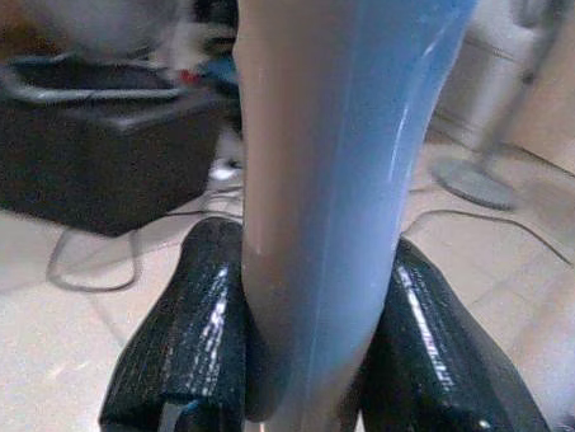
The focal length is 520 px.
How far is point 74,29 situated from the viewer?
94.6 centimetres

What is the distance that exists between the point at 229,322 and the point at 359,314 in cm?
1.7

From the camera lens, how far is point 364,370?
0.246ft

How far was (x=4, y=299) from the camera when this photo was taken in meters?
0.92

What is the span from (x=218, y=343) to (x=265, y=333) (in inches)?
0.47

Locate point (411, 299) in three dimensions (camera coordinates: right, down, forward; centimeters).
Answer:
(1.6, 1.1, 6.8)

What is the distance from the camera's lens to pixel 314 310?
0.06 metres

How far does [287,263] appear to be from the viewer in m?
0.06

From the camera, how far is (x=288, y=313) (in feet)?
0.21

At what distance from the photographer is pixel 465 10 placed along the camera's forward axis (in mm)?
68

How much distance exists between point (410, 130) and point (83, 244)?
1.13m

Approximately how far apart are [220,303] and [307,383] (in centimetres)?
1.9

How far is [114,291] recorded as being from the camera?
1.01m

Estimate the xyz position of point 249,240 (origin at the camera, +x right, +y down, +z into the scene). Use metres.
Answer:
(-0.005, 0.003, 0.065)

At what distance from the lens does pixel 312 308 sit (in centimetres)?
6.4

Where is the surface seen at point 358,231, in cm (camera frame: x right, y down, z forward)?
(0.8, 0.2, 5.9)

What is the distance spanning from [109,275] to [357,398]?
1041mm
